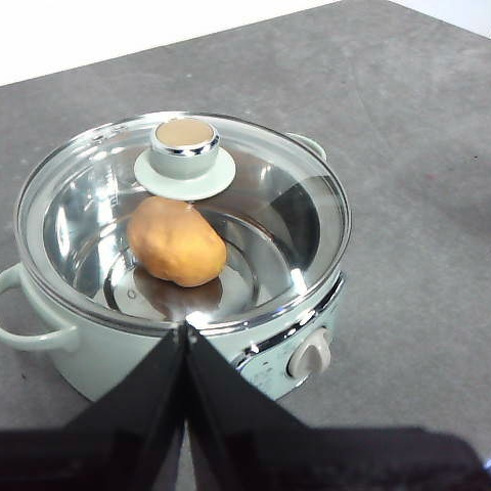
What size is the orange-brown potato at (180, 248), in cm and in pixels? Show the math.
Physical size ≈ 8.8 cm
Edges: (138, 206), (211, 279)
Size in the image = √((211 − 138)² + (279 − 206)²) = 103 px
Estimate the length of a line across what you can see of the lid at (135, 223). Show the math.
Physical size ≈ 23.6 cm
Edges: (16, 223), (349, 223)
Size in the image = 349 − 16 = 333 px
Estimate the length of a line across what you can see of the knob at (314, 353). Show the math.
Physical size ≈ 3.6 cm
Edges: (292, 376), (329, 339)
Size in the image = √((329 − 292)² + (376 − 339)²) = 52 px
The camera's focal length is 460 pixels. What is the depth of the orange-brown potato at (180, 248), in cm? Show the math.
Distance from the camera = focal length × physical size ÷ size in the image = 460 × 8.8 ÷ 103 = 39.3 cm
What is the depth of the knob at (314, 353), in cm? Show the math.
Distance from the camera = focal length × physical size ÷ size in the image = 460 × 3.6 ÷ 52 = 31.8 cm
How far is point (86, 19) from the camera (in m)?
0.773
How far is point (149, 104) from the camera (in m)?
0.716
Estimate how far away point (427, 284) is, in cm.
46.3
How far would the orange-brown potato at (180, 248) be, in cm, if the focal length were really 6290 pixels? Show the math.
Distance from the camera = focal length × physical size ÷ size in the image = 6290 × 8.8 ÷ 103 = 537.4 cm
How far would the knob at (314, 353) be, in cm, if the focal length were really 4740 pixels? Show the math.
Distance from the camera = focal length × physical size ÷ size in the image = 4740 × 3.6 ÷ 52 = 328.2 cm
